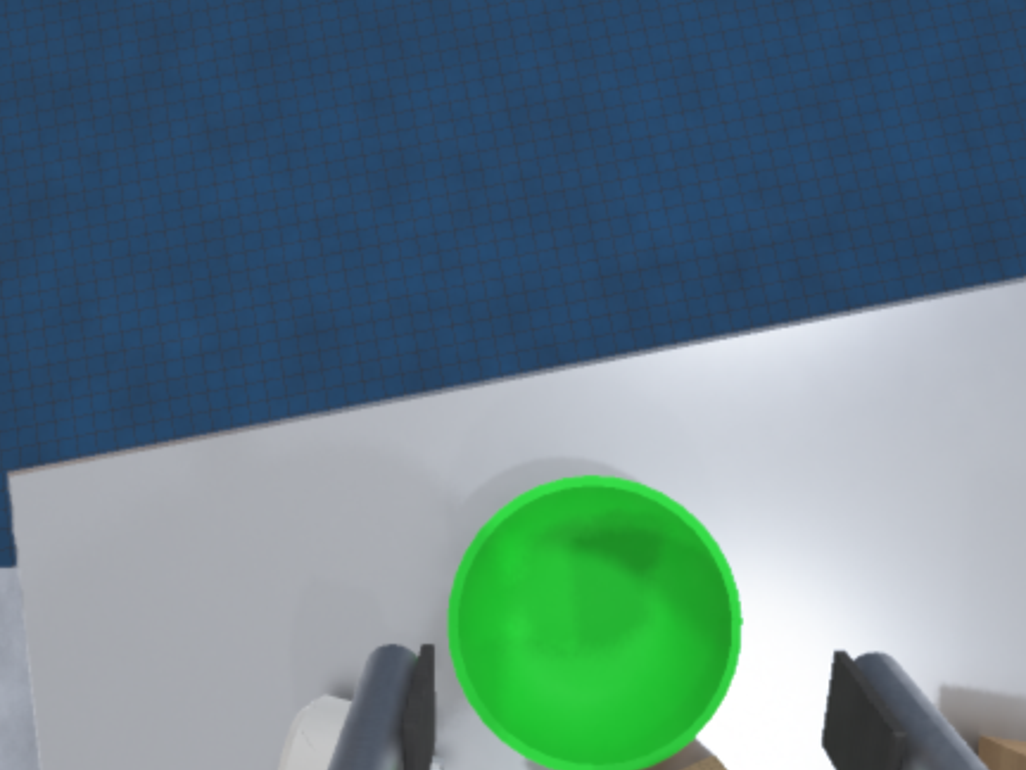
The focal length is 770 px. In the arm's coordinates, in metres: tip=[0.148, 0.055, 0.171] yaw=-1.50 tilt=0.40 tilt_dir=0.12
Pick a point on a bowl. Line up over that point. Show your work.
Bowl: at (594, 626)
Spot straight below the gripper: (590, 627)
Gap right in the picture ≈ 0.001 m
Gap up in the picture ≈ 0.000 m
Picture right, in the arm's axes = (cos(yaw), sin(yaw)) = (cos(-1.50), sin(-1.50)) = (0.071, -0.997)
Picture up, in the arm's axes = (-sin(yaw), cos(yaw)) = (0.997, 0.071)
Move = gap right × picture right + gap up × picture up = 0.001 × (0.071, -0.997) + 0.000 × (0.997, 0.071) = (0.000, -0.001) m
New position = tip + move = (0.148, 0.055) + (0.000, -0.001) = (0.148, 0.054) m
Distance to move = √(0.000² + (-0.001)²) = 0.001 m
Lined up before moving (within 0.02 m)? 0.001 < 0.02, so yes
